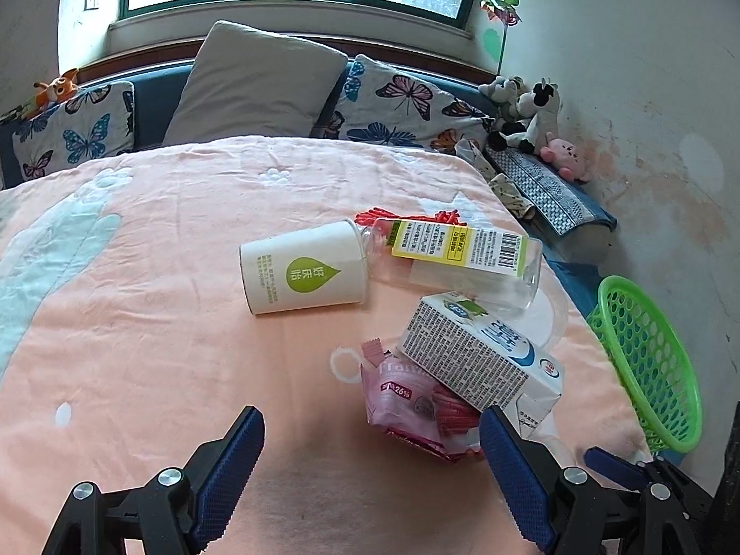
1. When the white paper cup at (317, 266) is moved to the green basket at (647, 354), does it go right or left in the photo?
right
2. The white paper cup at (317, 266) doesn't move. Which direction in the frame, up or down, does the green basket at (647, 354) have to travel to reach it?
up
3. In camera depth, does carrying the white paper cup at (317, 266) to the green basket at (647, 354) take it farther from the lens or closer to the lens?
farther
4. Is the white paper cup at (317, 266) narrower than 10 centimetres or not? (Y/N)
Y
